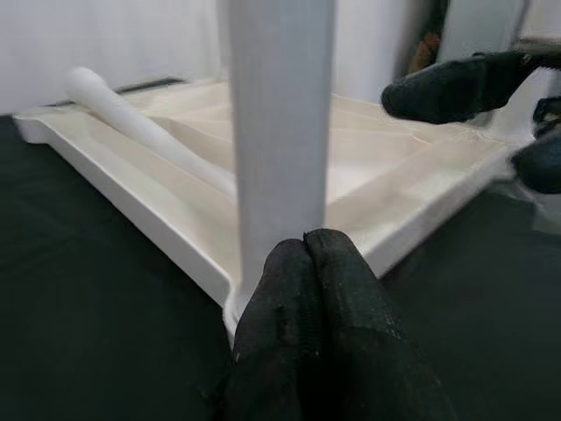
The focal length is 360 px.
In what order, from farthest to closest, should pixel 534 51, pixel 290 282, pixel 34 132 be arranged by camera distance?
pixel 34 132 > pixel 534 51 > pixel 290 282

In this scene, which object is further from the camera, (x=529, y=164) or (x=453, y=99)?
(x=453, y=99)

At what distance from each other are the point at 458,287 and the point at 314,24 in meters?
0.230

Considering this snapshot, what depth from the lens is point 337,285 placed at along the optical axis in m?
0.069

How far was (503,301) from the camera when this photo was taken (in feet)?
0.827

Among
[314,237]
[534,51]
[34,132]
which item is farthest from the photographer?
[34,132]

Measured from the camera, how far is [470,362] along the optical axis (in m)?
0.210

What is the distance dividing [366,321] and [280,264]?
0.080 feet

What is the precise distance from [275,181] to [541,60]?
0.511ft

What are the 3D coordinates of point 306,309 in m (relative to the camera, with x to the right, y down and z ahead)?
(0.004, 0.018, 0.066)

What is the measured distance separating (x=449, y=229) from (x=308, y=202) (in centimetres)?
24.0

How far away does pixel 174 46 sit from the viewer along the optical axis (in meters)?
0.810

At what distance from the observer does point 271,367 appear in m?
0.060

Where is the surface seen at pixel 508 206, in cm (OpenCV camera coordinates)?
(22.6, -0.3, 35.4)

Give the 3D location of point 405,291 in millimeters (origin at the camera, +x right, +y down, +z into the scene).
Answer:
(89, 59, 258)

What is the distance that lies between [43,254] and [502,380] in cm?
33.3

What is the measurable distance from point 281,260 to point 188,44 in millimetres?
887

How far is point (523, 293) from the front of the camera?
259 mm

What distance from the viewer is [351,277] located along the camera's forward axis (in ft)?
0.230

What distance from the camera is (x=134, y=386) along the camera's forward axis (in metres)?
0.192

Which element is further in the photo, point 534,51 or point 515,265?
point 515,265

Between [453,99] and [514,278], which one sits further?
[514,278]

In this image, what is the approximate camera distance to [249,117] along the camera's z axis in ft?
0.375
